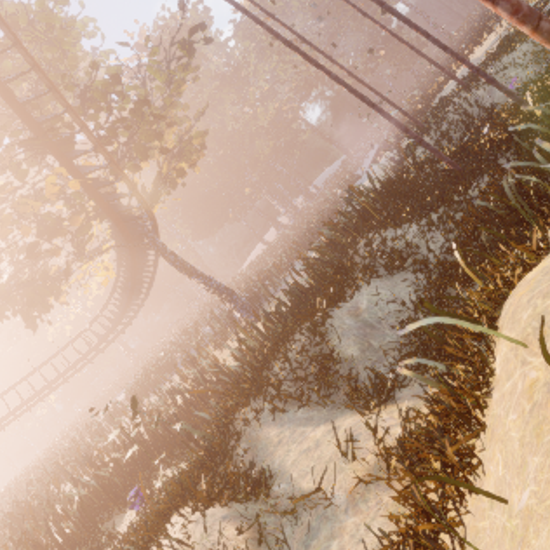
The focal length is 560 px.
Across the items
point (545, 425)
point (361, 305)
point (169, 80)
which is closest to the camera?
point (545, 425)

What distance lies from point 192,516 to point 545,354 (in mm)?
6688

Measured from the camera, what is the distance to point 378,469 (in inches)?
294

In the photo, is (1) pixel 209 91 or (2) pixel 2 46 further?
(1) pixel 209 91

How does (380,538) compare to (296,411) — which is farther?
(296,411)

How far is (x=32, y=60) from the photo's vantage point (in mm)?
16697

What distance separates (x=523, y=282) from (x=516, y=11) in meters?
3.24

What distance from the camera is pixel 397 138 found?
3159 centimetres

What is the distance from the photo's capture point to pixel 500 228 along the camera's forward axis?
10.0 m

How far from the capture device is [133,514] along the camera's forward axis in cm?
1466

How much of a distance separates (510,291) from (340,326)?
186 inches

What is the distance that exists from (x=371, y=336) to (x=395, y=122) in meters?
5.71

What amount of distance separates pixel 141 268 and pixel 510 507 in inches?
1087

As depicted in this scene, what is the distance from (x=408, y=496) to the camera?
636cm

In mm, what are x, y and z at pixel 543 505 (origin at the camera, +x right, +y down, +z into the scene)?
(1681, 1390, 3983)

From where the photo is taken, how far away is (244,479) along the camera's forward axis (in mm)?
9728

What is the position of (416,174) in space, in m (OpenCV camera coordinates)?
(3.77, -2.78, 14.90)

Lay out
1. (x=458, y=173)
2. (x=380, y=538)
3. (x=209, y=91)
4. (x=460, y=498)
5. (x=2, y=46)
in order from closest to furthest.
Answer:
1. (x=460, y=498)
2. (x=380, y=538)
3. (x=458, y=173)
4. (x=2, y=46)
5. (x=209, y=91)

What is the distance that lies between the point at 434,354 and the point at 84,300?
5425cm

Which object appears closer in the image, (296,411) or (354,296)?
(296,411)

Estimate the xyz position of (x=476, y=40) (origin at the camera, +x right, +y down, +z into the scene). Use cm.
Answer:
(1092, -1283, 2913)

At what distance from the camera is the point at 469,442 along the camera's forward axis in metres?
6.24

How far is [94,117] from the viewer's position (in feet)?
72.7
